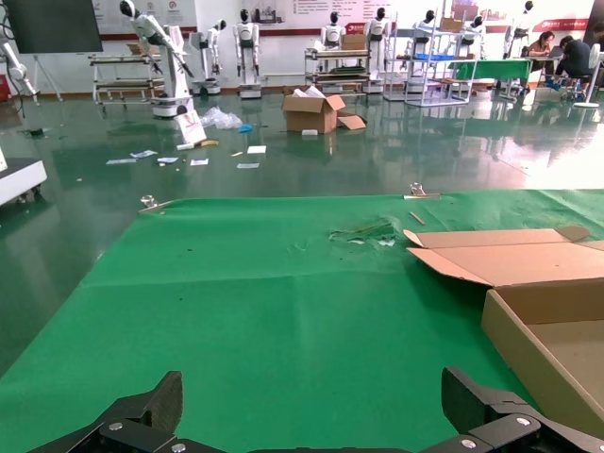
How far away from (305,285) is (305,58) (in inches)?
209.44

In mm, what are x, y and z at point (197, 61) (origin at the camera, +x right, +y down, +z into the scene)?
(-1484, -2376, 5372)

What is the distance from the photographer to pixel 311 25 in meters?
5.23

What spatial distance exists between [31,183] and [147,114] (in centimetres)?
276.9

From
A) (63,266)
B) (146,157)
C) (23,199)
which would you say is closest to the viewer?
(63,266)

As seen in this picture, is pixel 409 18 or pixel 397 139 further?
pixel 409 18

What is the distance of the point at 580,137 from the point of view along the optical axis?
381.5 cm

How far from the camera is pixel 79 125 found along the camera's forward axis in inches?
177.48

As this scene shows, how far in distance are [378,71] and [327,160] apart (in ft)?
8.78

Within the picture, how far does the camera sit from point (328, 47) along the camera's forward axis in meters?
4.94

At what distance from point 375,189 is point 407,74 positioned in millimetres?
3183

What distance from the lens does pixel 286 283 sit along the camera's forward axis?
19.85 inches

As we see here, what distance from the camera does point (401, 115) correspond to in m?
4.65

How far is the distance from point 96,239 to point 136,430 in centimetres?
231.2

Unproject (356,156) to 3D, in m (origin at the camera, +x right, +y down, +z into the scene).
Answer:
(0.520, -0.627, 3.393)

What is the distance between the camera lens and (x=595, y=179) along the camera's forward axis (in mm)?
2818

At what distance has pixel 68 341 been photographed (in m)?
0.41

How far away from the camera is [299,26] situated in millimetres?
5233

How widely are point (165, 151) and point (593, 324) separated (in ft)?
12.12

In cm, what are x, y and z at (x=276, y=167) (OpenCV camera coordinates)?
(-20.1, -49.1, 318.9)

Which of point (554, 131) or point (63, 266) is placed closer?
point (63, 266)

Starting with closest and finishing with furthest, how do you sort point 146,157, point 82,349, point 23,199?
point 82,349
point 23,199
point 146,157

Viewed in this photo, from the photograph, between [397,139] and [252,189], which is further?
[397,139]
